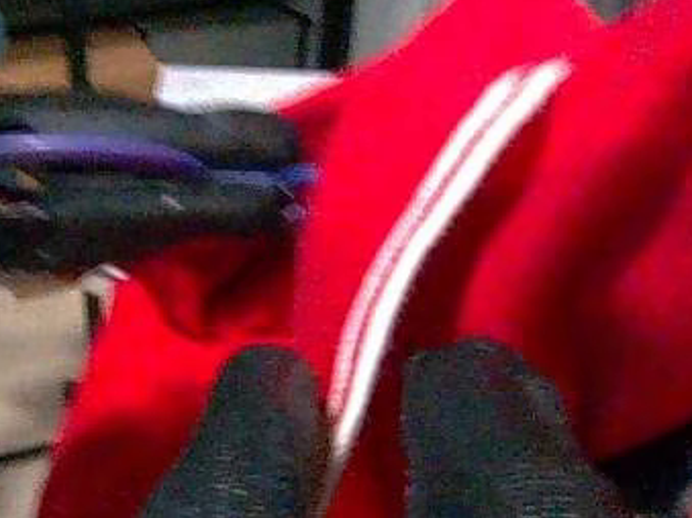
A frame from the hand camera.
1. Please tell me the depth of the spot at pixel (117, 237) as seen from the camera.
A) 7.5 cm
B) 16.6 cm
B)
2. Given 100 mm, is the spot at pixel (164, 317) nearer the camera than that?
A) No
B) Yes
A)
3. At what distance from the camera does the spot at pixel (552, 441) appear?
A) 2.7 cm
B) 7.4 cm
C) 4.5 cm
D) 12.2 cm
B)
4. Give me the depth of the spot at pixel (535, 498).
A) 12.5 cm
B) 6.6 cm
B)
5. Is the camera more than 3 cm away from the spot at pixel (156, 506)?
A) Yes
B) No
A)
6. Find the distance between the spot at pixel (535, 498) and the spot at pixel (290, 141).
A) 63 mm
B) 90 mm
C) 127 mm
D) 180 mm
C)
